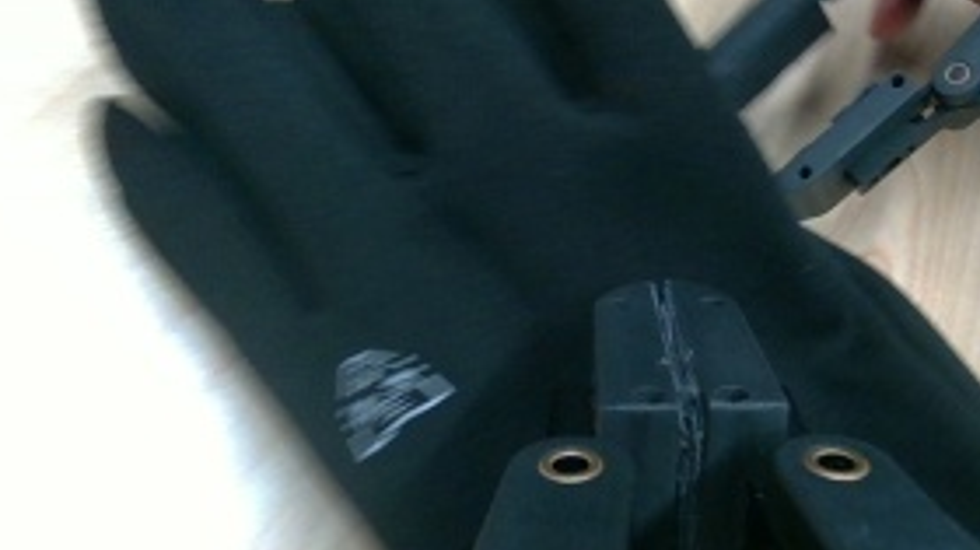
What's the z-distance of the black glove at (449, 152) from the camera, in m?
0.163 m.
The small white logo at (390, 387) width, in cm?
1.8 cm.
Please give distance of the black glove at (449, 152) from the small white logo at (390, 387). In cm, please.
5.7 cm.
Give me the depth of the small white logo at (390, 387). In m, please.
0.135 m.
